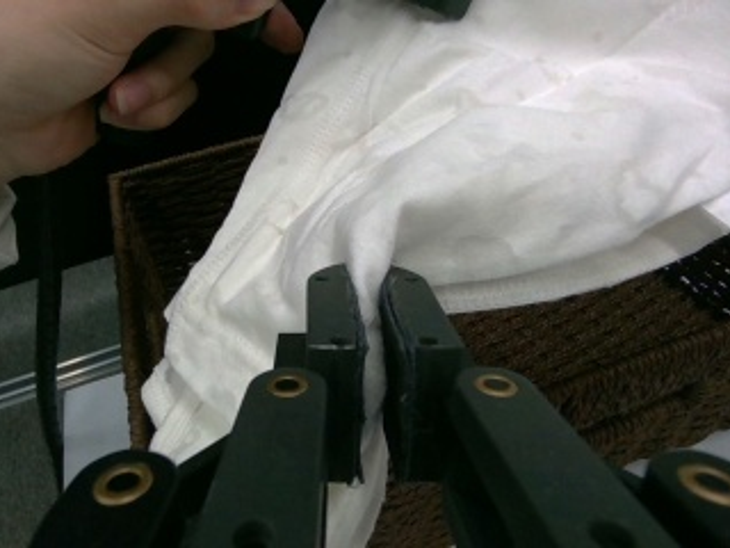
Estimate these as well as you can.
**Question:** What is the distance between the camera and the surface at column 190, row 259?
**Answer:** 15 in.

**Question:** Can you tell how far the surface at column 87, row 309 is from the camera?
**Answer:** 49 in.

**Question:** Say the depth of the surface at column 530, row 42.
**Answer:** 6 in.

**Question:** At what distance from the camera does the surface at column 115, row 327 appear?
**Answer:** 47 in.

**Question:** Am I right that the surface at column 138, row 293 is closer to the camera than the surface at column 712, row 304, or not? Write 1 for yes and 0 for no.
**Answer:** 1

